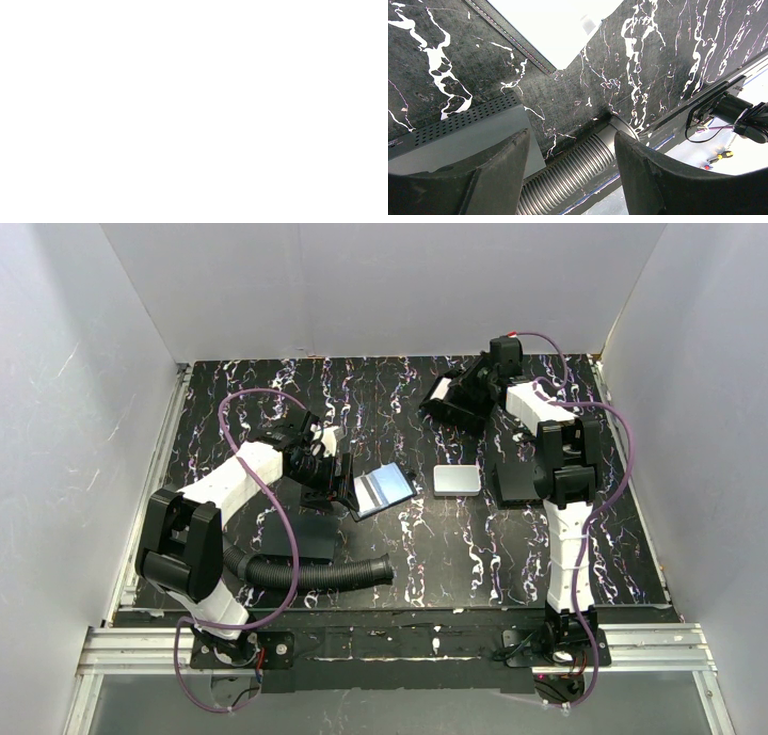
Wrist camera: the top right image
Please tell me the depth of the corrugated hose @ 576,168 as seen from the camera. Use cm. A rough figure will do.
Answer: 25 cm
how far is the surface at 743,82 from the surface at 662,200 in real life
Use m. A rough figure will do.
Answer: 0.60 m
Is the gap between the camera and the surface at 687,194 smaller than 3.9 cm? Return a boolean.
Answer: False
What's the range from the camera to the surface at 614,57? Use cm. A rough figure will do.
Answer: 23 cm
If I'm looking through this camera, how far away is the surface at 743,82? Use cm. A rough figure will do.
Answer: 50 cm
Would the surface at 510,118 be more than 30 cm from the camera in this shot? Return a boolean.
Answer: False
